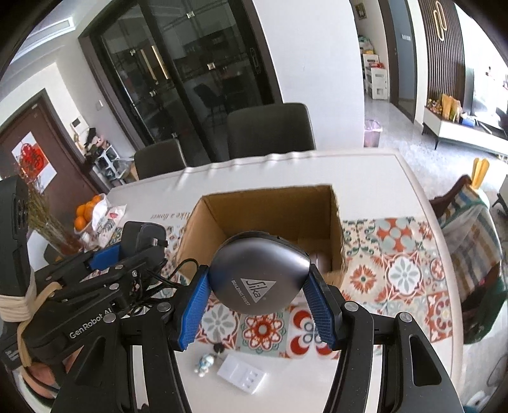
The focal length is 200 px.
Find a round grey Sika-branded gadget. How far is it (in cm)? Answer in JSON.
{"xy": [259, 280], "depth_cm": 10.3}
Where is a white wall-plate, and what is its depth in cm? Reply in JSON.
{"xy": [241, 375], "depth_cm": 25.1}
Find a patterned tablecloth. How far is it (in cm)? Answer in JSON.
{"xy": [403, 273], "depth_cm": 29.3}
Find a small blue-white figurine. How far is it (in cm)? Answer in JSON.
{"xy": [205, 365], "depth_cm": 26.8}
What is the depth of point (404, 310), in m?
0.25
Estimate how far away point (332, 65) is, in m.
0.91
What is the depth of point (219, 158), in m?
1.83
